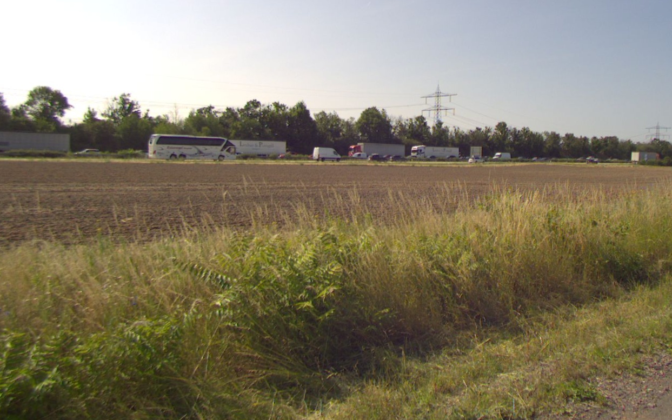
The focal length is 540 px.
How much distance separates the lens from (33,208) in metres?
13.5

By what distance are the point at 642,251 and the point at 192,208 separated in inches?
425

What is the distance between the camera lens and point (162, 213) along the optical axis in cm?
1315

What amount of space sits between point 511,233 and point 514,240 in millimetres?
404

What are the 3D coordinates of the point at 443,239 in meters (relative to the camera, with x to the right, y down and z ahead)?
(1.37, 0.35, 6.79)

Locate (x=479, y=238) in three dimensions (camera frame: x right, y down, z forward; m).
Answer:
(1.83, 0.34, 6.73)

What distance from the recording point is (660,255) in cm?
836

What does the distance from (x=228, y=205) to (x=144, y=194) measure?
4.88 meters

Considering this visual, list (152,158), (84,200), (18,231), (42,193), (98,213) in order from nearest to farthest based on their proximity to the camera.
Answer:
(18,231)
(98,213)
(84,200)
(42,193)
(152,158)

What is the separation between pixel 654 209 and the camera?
30.6ft

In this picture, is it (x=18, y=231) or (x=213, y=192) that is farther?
(x=213, y=192)

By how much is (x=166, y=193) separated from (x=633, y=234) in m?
15.7

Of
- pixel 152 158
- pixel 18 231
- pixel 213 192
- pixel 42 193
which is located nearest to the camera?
pixel 18 231

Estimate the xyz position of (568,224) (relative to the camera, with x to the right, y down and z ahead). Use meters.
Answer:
(3.27, 0.20, 7.35)

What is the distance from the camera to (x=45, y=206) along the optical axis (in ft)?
46.2

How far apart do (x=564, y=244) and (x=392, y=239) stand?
2.30 meters

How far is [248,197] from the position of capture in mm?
18424

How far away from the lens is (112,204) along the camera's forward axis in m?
15.2

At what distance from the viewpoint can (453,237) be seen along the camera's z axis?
21.0ft

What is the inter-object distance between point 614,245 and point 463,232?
7.71 ft

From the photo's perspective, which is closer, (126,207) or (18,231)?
(18,231)

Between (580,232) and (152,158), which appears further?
(152,158)

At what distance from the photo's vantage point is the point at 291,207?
15465 mm
